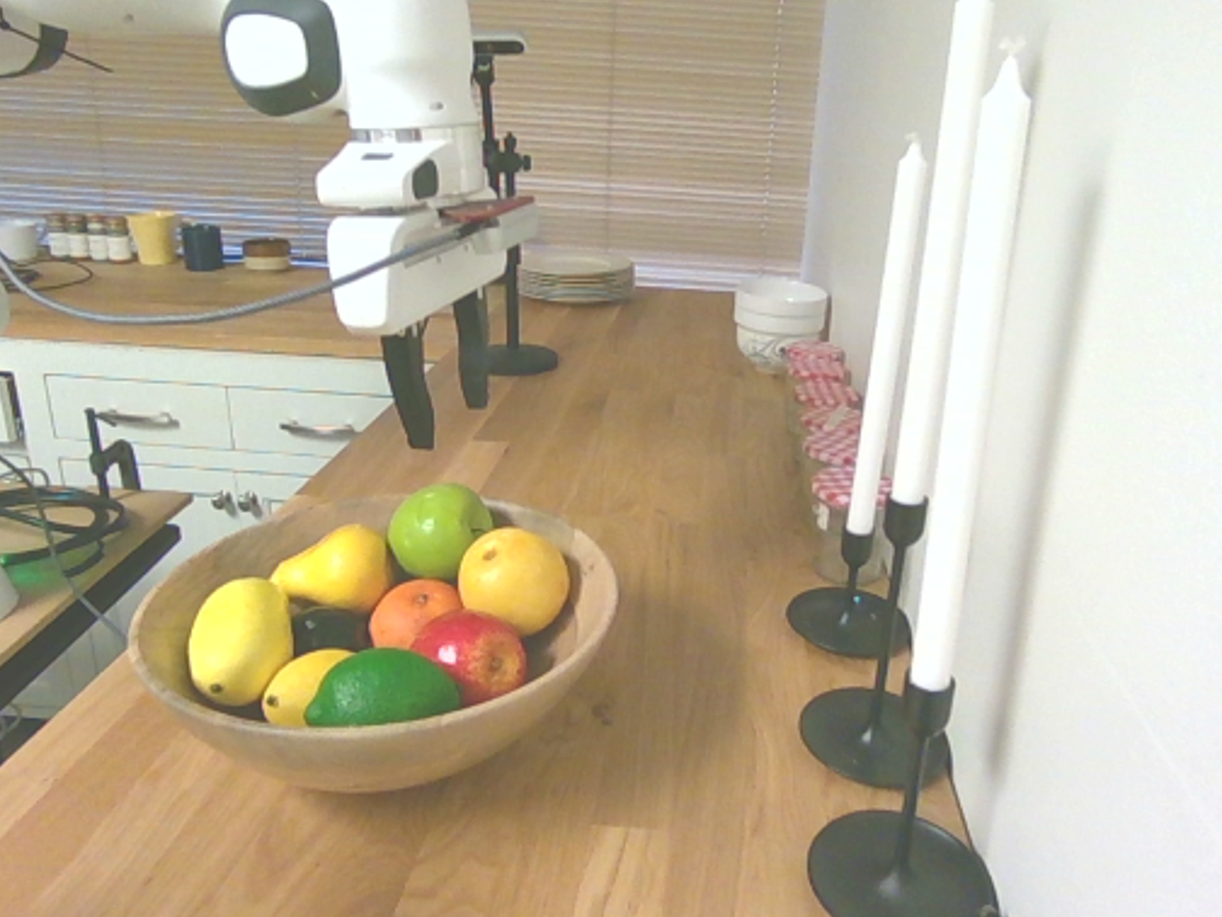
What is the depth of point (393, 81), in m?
0.60
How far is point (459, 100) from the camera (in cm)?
62.2
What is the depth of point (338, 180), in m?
0.58
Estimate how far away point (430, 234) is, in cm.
64.3
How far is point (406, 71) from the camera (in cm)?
59.8
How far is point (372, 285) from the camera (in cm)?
58.3
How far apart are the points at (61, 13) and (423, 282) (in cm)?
36.1
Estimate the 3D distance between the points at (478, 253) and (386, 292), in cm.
13.7
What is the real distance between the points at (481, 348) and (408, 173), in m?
0.19
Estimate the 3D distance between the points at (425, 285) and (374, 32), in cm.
16.0
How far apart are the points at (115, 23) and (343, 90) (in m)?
0.25
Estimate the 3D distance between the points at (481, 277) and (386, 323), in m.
0.14
